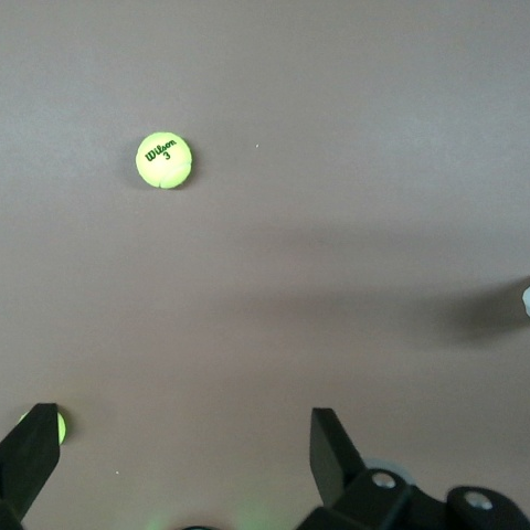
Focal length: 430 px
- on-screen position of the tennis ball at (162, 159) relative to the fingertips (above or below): above
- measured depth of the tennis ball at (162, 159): 51 cm
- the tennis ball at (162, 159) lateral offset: 5 cm to the left
